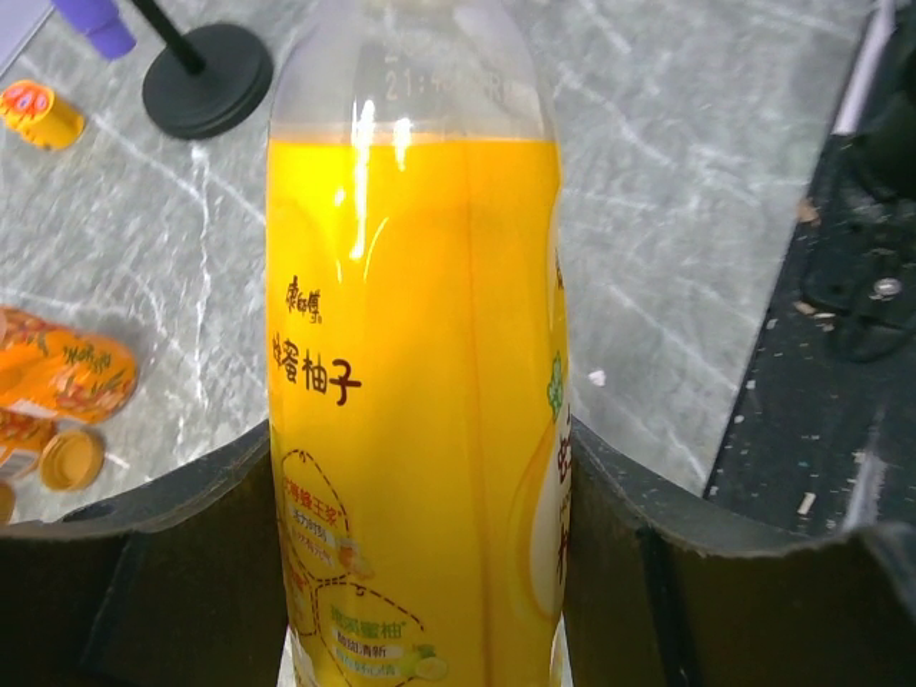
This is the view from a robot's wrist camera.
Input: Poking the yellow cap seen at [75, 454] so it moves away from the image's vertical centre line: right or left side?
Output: Right.
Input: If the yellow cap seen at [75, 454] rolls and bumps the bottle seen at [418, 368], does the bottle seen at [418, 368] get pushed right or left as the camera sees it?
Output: Right.
